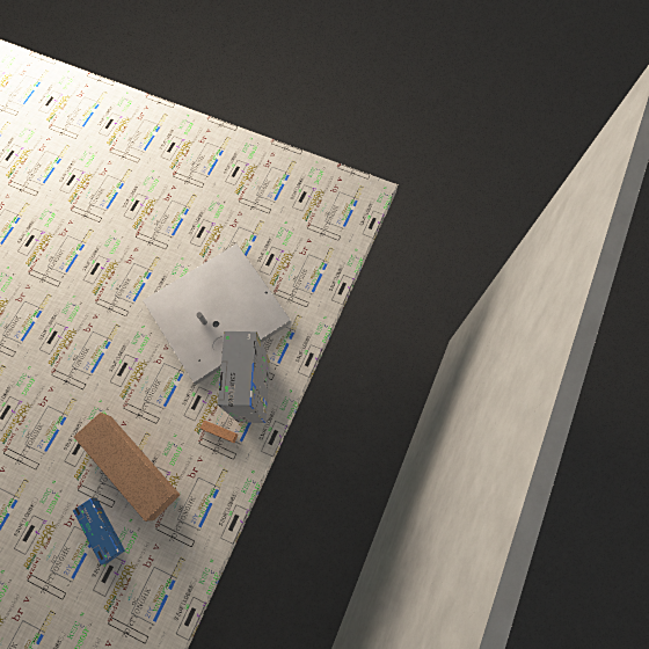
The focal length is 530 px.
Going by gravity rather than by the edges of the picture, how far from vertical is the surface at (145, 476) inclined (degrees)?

89 degrees

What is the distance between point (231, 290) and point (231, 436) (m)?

0.284 metres

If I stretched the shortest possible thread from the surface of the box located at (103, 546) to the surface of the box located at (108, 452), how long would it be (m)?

0.048 metres

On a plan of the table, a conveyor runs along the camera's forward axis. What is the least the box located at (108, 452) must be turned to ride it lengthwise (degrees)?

43 degrees

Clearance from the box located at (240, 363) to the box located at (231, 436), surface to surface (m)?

0.020 metres

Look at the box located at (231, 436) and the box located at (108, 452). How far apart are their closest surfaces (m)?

0.102 metres

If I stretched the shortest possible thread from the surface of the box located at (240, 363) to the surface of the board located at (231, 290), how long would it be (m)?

0.009 metres

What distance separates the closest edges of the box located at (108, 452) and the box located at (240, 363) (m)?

0.158 metres

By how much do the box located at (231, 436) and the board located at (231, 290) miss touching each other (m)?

0.073 metres

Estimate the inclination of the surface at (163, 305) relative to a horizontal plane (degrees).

0 degrees

